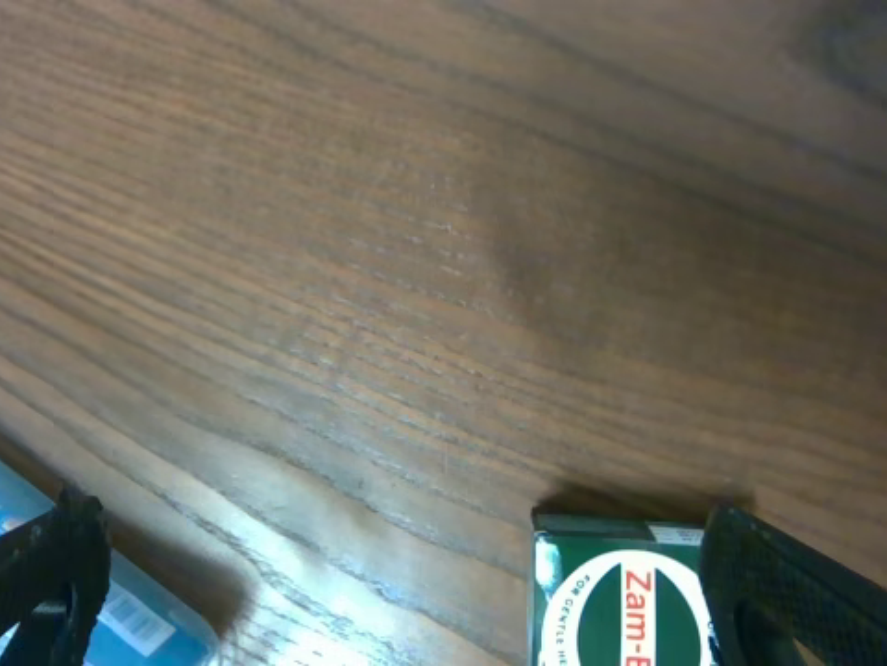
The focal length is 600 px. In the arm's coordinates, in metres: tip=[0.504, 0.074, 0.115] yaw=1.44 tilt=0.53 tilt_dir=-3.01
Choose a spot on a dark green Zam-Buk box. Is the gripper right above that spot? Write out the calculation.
Dark green Zam-Buk box: at (619, 611)
Where the gripper would land: (454, 454)
Error right in the picture ≈ 0.051 m
Error up in the picture ≈ -0.043 m
Picture right, in the arm's axes = (cos(yaw), sin(yaw)) = (cos(1.44), sin(1.44)) = (0.130, 0.991)
Picture up, in the arm's axes = (-sin(yaw), cos(yaw)) = (-0.991, 0.130)
Move = error right · picture right + error up · picture up = 0.051 · (0.130, 0.991) + (-0.043) · (-0.991, 0.130) = (0.049, 0.045) m
Target = tip + move = (0.504, 0.074) + (0.049, 0.045) = (0.553, 0.119) m
Distance to move = √(0.049² + 0.045²) = 0.067 m
Lined up (within 0.02 m)? 0.067 ≥ 0.02, so no
